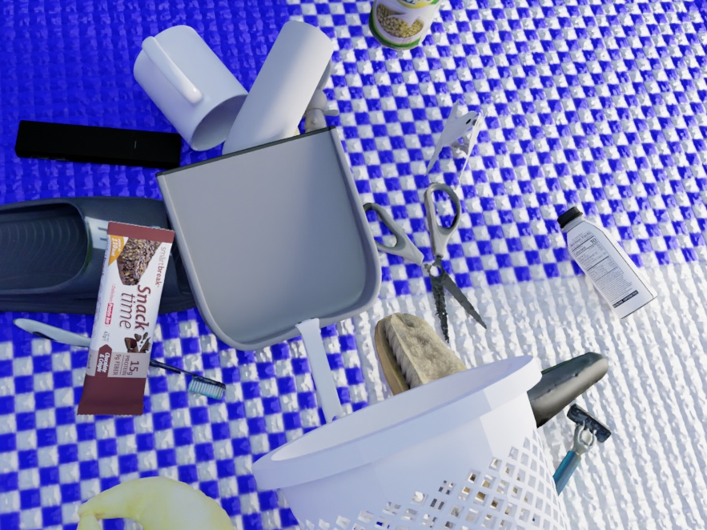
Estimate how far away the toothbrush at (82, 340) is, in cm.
62.4
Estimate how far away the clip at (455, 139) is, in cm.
74.2
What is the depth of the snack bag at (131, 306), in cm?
59.1
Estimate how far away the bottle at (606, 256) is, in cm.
71.3
